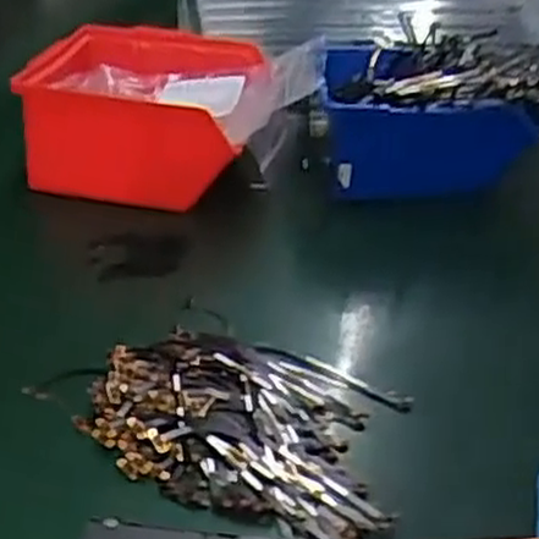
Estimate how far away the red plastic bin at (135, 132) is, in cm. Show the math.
Edges: (13, 92), (272, 92)
Actual size: about 15.6 cm
Size in pixels = 272 - 13 = 259 px
Focal length: about 910 px
Depth = focal length * actual size / size in pixels = 910 * 15.6 / 259 = 54.8 cm
